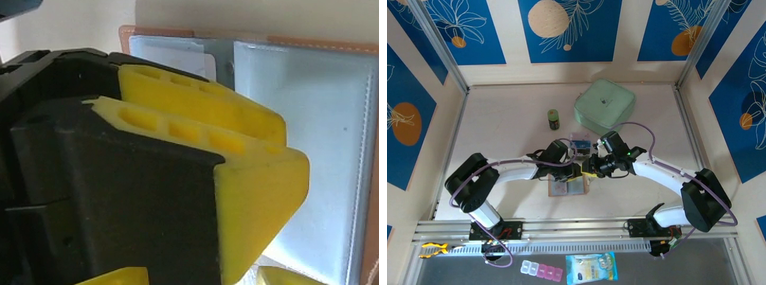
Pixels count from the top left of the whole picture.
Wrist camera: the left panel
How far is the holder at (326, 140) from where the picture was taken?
Depth: 15.0 centimetres.
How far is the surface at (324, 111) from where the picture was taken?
Depth: 14.7 centimetres.
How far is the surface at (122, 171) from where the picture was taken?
Depth: 9.2 centimetres.
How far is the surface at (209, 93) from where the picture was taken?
Depth: 14.5 centimetres.
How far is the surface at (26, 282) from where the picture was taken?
Depth: 10.7 centimetres.
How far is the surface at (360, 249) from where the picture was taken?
Depth: 15.4 centimetres.
